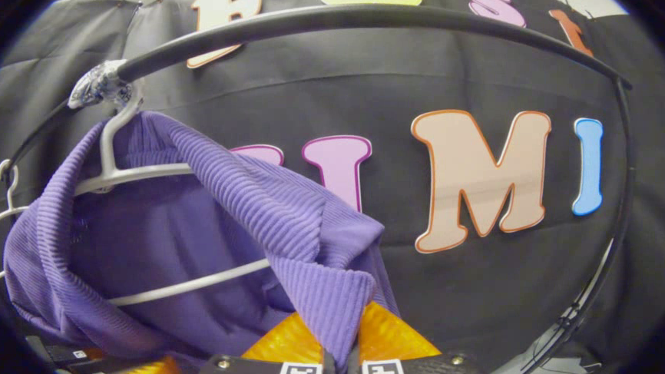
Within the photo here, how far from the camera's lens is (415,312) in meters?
0.48

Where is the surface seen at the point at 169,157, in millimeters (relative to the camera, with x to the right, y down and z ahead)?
(-104, -23, 130)

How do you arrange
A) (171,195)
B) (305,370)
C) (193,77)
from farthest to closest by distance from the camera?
(193,77) > (171,195) > (305,370)

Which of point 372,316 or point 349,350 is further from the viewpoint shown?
point 372,316

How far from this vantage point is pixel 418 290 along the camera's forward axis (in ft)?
1.56

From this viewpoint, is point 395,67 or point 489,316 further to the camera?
point 489,316

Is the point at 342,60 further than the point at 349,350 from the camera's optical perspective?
Yes

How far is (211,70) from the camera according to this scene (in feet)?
1.47

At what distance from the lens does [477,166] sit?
0.40 m

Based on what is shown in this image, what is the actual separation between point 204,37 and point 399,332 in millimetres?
190

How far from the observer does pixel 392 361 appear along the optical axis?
6.0 cm

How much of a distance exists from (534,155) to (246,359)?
1.935 ft

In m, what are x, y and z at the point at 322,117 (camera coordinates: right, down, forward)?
(-0.018, -0.148, 0.440)

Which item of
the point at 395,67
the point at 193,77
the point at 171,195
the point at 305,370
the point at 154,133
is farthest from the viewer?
the point at 193,77

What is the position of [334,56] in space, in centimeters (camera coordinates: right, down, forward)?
(0.2, -29.2, 42.1)

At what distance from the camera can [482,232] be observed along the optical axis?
43.9cm

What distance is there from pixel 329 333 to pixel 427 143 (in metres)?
0.39

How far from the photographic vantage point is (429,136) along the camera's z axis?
39.4 centimetres

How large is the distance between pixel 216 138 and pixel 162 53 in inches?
16.06

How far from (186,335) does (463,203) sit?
0.48 metres

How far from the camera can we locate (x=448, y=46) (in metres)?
0.39

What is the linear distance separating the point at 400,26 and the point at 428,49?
0.40 meters

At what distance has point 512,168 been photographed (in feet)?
1.32
